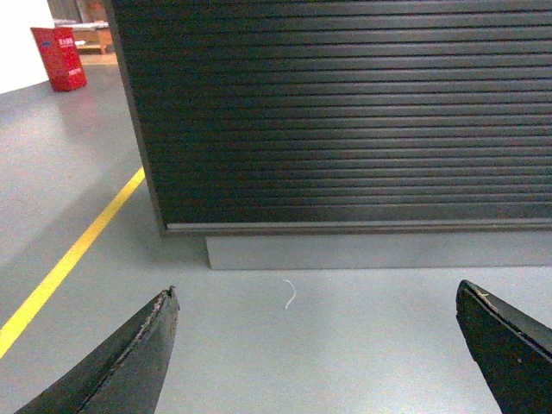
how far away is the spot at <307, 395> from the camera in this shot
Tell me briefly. 656 mm.
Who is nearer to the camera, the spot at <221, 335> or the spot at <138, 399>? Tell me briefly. Closer: the spot at <138, 399>
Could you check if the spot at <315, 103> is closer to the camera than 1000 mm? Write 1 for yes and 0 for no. 1
